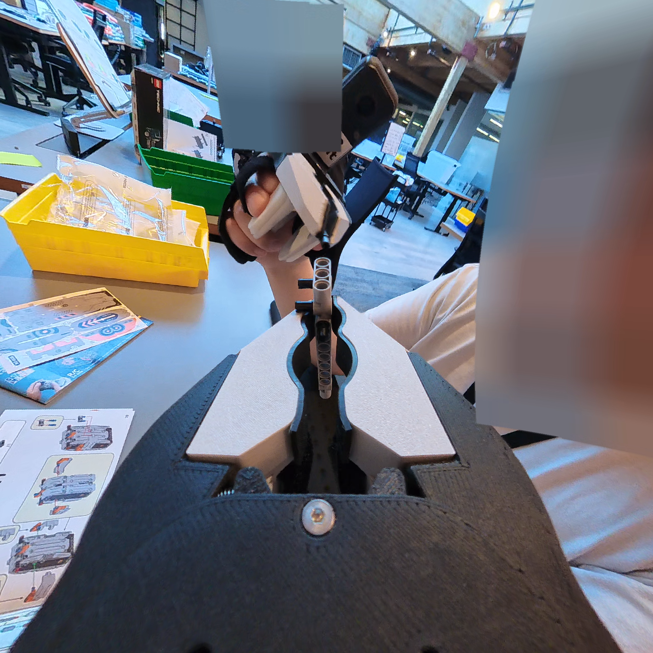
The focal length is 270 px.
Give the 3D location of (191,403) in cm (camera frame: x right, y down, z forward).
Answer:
(-3.8, 2.2, 7.8)

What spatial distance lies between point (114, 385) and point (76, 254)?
0.885 ft

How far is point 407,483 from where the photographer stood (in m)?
0.06

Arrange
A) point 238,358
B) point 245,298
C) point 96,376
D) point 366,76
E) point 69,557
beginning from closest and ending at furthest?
point 238,358
point 366,76
point 69,557
point 96,376
point 245,298

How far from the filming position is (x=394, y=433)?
6.9 centimetres

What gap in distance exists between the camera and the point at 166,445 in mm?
67

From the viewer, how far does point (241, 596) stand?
1.63 inches

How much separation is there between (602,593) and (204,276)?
67.2 cm

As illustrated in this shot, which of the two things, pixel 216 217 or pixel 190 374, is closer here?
pixel 190 374

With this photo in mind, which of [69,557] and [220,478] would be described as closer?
[220,478]

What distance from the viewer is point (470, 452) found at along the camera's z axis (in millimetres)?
64

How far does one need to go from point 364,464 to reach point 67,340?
511 millimetres

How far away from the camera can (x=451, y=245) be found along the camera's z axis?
4823 mm

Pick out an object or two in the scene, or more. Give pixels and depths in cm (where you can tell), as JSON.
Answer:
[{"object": "blue booklet", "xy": [70, 374], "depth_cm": 36.6}, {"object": "green bin", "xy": [190, 176]}, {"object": "upright grey holed beam", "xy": [322, 293], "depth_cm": 11.0}, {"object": "table", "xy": [198, 318], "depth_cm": 52.9}, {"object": "black box", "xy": [148, 105], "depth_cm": 86.8}]

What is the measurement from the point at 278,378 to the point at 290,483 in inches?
13.16

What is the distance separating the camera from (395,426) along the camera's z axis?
71mm

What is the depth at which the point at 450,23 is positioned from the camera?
4.83 m

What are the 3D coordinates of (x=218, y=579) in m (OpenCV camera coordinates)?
(-0.017, 0.040, 0.043)
